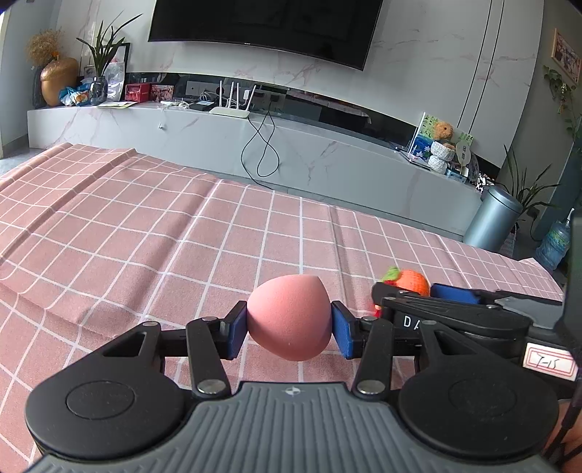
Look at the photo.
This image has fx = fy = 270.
If you measured straight from the surface at (x=494, y=103) to the surface at (x=178, y=282) with a ruler, what would you get, in metres? No need to be exact. Tell me briefly. ~1.9 m
distance from camera to the surface at (x=194, y=159), in metres? No need to be exact. Tell me briefly. Approximately 1.3 m.
How far is the surface at (x=412, y=218) located from the surface at (x=194, y=159), in metres? No need to be exact. Tell me briefly. Approximately 1.2 m.
What distance separates the surface at (x=321, y=83) from the camera, in metres? No need to be exact. Answer in a sentence. The surface at (x=321, y=83) sits about 1.3 m away.
Depth estimate for the surface at (x=412, y=218), please. In metres, please. No need to be exact. Answer in a sentence. I'd say 1.4 m.
Give the depth of the surface at (x=494, y=103) relative to the camera. In metres, please. No need to be exact. Tell me briefly. 1.2 m or so.
